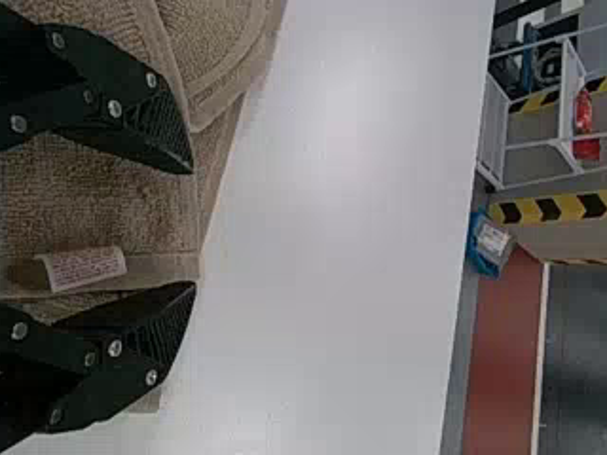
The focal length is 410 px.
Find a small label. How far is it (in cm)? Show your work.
Position in the image: (84, 268)
Opposite edges: (48, 273), (123, 264)
Span in the image = sqrt((123 - 48)^2 + (273 - 264)^2) = 76 px
Physical span ≈ 3.2 cm
Depth = focal length * physical span / span in the image = 410 * 3.2 / 76 = 17.3 cm
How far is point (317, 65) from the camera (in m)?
0.294
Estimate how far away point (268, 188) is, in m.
0.260
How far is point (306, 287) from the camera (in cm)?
27.5
